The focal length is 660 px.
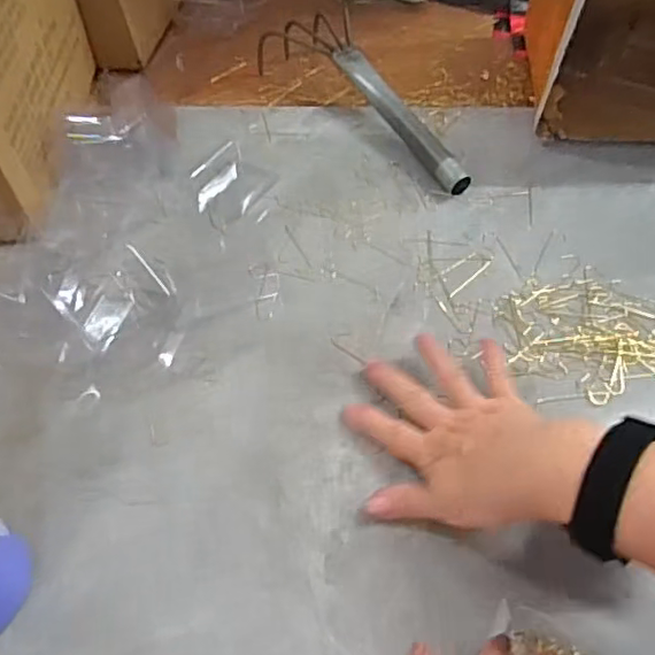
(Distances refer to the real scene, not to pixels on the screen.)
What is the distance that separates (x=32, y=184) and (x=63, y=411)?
224mm

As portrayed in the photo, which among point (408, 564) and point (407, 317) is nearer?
point (408, 564)

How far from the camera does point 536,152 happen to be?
65.2cm

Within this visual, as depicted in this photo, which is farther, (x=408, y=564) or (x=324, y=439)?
(x=324, y=439)

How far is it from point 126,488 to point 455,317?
10.83 inches

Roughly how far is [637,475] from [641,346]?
224mm

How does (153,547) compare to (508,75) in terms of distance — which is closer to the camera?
(153,547)

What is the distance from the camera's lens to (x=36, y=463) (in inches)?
18.22

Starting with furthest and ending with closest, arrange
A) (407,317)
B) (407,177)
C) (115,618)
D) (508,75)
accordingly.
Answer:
1. (508,75)
2. (407,177)
3. (407,317)
4. (115,618)

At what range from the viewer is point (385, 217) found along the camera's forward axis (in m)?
0.595

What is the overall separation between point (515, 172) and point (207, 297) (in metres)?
0.324

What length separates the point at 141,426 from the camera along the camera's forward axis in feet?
1.564

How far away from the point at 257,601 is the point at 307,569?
0.035 m

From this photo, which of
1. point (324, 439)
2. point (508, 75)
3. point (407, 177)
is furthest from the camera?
point (508, 75)

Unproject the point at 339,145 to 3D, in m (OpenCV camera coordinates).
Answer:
(0.015, -0.184, 0.662)

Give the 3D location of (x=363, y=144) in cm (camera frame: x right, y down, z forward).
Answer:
(4.0, -18.6, 66.2)

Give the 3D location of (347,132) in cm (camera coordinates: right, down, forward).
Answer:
(2.4, -20.1, 67.6)

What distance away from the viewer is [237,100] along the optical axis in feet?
2.448

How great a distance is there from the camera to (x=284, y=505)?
1.425 feet

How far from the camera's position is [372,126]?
0.677m

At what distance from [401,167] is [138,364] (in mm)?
315

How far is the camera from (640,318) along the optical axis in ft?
1.693

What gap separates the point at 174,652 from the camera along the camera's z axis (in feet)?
1.254
